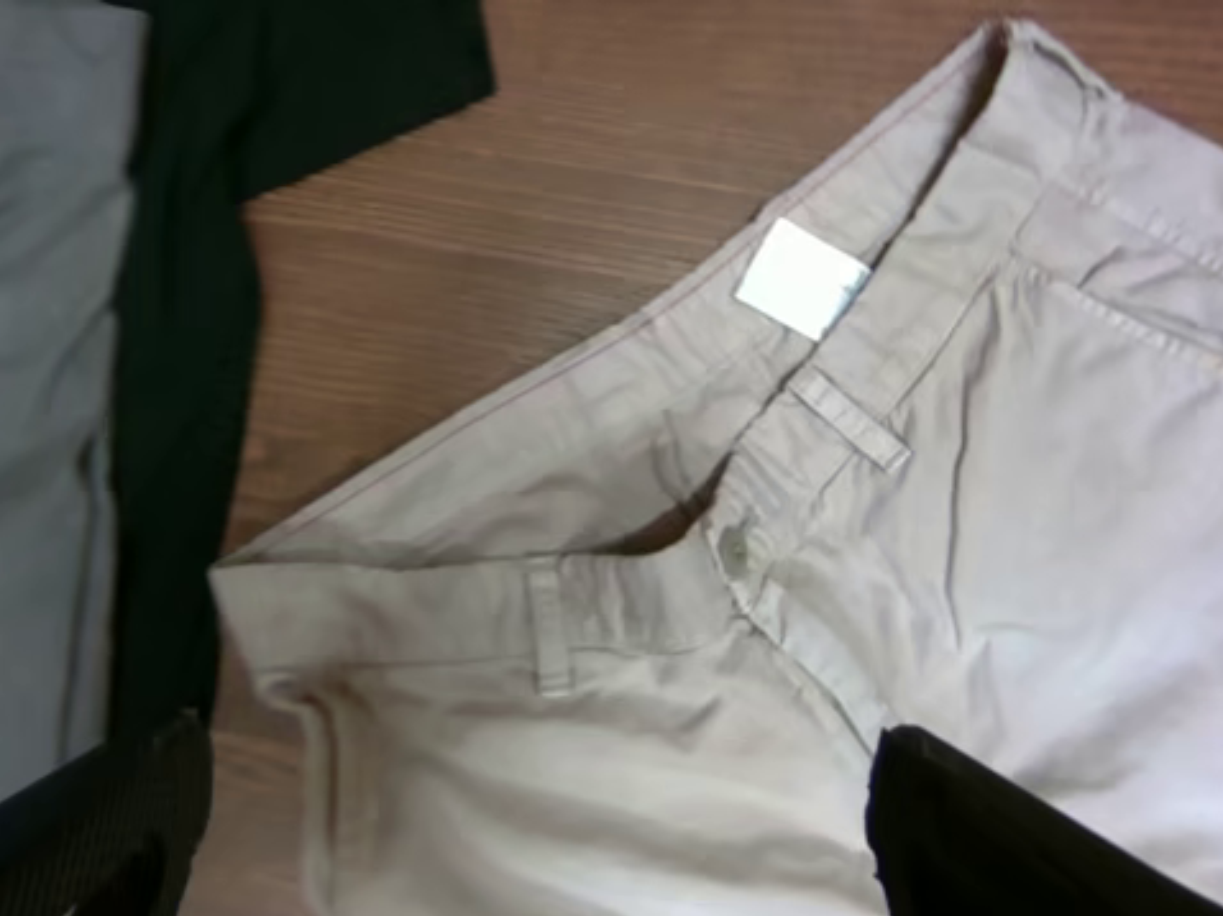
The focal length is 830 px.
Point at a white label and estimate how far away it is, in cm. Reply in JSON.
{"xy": [807, 277], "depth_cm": 34.5}
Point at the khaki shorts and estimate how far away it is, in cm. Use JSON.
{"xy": [1011, 497], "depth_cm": 34.7}
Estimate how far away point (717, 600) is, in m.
0.35
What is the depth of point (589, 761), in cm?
34.6
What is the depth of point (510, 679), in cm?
34.6
